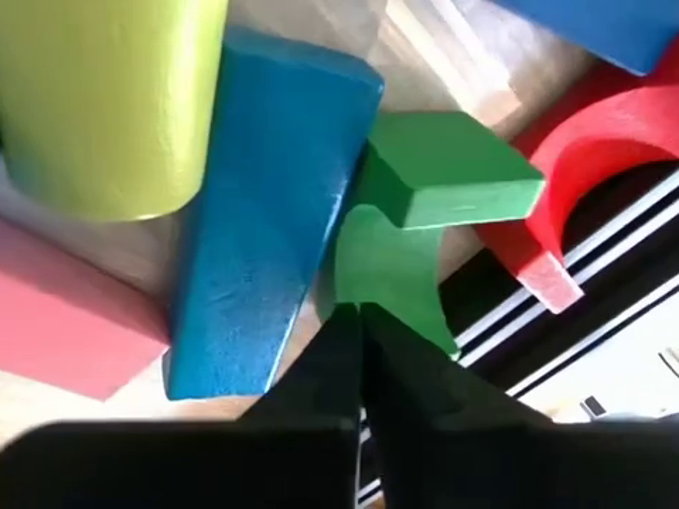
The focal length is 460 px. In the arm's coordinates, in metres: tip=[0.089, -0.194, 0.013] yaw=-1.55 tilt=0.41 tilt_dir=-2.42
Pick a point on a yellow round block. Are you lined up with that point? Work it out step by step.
Yellow round block: pixel (98, 99)
Going straight down, the gripper lands at: (343, 311)
Gap right in the image ≈ -0.040 m
Gap up in the image ≈ 0.063 m
Image right, in the arm's axes = (cos(yaw), sin(yaw)) = (cos(-1.55), sin(-1.55)) = (0.021, -1.000)
Image up, in the arm's axes = (-sin(yaw), cos(yaw)) = (1.000, 0.021)
Move = gap right × image right + gap up × image up = -0.040 × (0.021, -1.000) + 0.063 × (1.000, 0.021) = (0.062, 0.041) m
Goal = tip + move = (0.089, -0.194) + (0.062, 0.041) = (0.151, -0.153) m
Length of the move = √(0.062² + 0.041²) = 0.074 m
Lined up (within 0.02 m)? 0.074 ≥ 0.02, so no
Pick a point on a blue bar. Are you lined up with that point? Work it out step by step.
Blue bar: pixel (260, 241)
Going straight down, the gripper lands at: (343, 311)
Gap right in the image ≈ -0.019 m
Gap up in the image ≈ 0.027 m
Image right, in the arm's axes = (cos(yaw), sin(yaw)) = (cos(-1.55), sin(-1.55)) = (0.021, -1.000)
Image up, in the arm's axes = (-sin(yaw), cos(yaw)) = (1.000, 0.021)
Move = gap right × image right + gap up × image up = -0.019 × (0.021, -1.000) + 0.027 × (1.000, 0.021) = (0.027, 0.020) m
Goal = tip + move = (0.089, -0.194) + (0.027, 0.020) = (0.116, -0.174) m
Length of the move = √(0.027² + 0.020²) = 0.034 m
Lined up (within 0.02 m)? 0.034 ≥ 0.02, so no
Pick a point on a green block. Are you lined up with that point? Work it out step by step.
Green block: pixel (402, 241)
Going straight down, the gripper lands at: (343, 311)
Gap right in the image ≈ 0.015 m
Gap up in the image ≈ 0.018 m
Image right, in the arm's axes = (cos(yaw), sin(yaw)) = (cos(-1.55), sin(-1.55)) = (0.021, -1.000)
Image up, in the arm's axes = (-sin(yaw), cos(yaw)) = (1.000, 0.021)
Move = gap right × image right + gap up × image up = 0.015 × (0.021, -1.000) + 0.018 × (1.000, 0.021) = (0.018, -0.015) m
Goal = tip + move = (0.089, -0.194) + (0.018, -0.015) = (0.107, -0.209) m
Length of the move = √(0.018² + (-0.015)²) = 0.023 m
Lined up (within 0.02 m)? 0.023 ≥ 0.02, so no
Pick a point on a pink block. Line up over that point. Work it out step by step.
Pink block: pixel (34, 318)
Going straight down, the gripper lands at: (343, 311)
Gap right in the image ≈ -0.065 m
Gap up in the image ≈ 0.017 m
Image right, in the arm's axes = (cos(yaw), sin(yaw)) = (cos(-1.55), sin(-1.55)) = (0.021, -1.000)
Image up, in the arm's axes = (-sin(yaw), cos(yaw)) = (1.000, 0.021)
Move = gap right × image right + gap up × image up = -0.065 × (0.021, -1.000) + 0.017 × (1.000, 0.021) = (0.016, 0.065) m
Goal = tip + move = (0.089, -0.194) + (0.016, 0.065) = (0.105, -0.129) m
Length of the move = √(0.016² + 0.065²) = 0.067 m
Lined up to begin with (within 0.02 m)? 0.067 ≥ 0.02, so no
